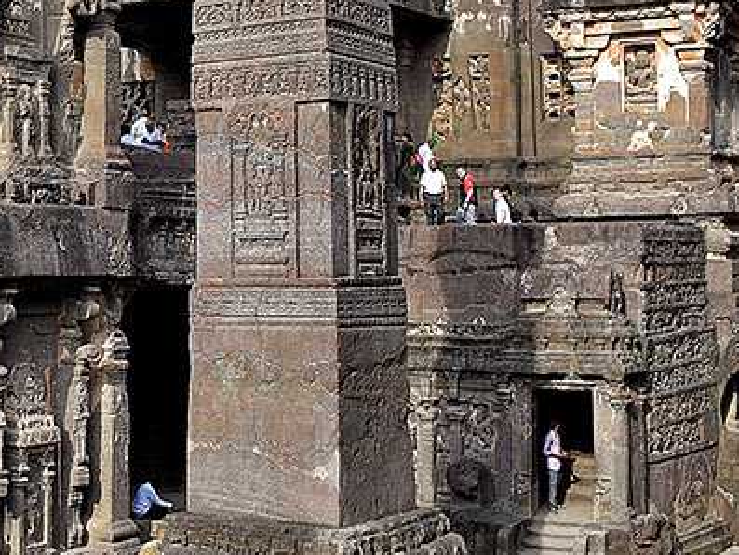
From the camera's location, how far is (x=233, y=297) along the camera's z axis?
9488mm

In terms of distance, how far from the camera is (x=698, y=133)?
20296 millimetres

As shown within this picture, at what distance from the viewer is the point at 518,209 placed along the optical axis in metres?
21.9

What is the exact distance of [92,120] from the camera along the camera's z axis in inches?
577

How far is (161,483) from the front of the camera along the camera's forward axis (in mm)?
22664

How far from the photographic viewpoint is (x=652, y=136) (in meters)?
20.6

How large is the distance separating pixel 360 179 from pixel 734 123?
43.2ft

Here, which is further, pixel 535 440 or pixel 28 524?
pixel 535 440

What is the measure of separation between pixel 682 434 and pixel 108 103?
7.96 m

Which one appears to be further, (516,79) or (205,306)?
(516,79)

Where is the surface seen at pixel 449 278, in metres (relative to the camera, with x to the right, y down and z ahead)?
(0.90, 0.00, 17.34)

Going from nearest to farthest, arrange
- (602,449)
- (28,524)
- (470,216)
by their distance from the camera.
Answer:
(28,524) → (602,449) → (470,216)

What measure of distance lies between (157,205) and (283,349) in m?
6.82

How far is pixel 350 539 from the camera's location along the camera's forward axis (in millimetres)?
9081

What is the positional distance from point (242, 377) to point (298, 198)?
3.97ft

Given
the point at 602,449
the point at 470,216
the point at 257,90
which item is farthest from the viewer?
the point at 470,216

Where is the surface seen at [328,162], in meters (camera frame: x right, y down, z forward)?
(-0.26, -0.72, 9.22)

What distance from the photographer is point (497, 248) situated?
56.5ft

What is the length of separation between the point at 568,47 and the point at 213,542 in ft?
43.3

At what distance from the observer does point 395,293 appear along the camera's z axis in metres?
9.85

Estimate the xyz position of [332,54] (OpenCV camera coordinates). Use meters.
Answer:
(-0.23, -1.41, 9.23)

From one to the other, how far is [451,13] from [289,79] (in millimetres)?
14080

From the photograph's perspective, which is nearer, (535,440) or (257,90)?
(257,90)
